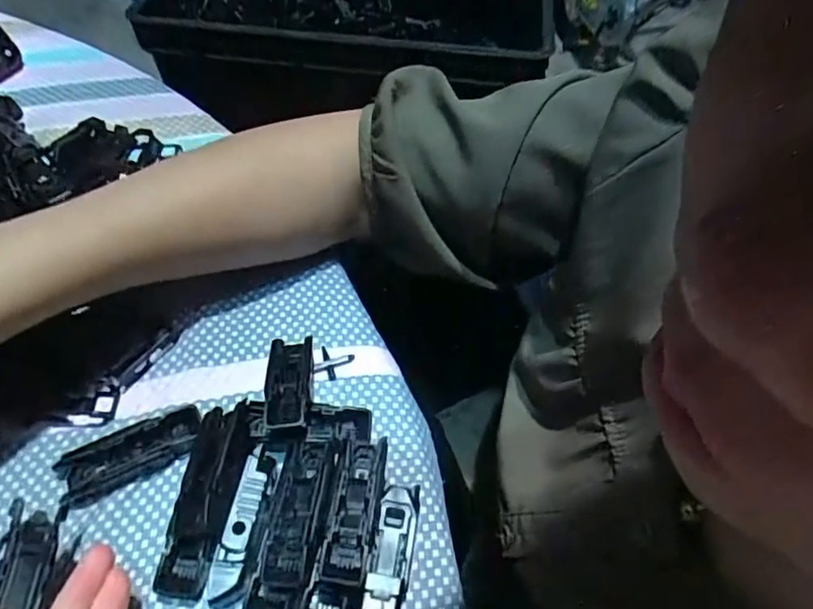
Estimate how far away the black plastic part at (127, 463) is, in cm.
26.7
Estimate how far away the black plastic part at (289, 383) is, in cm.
28.8
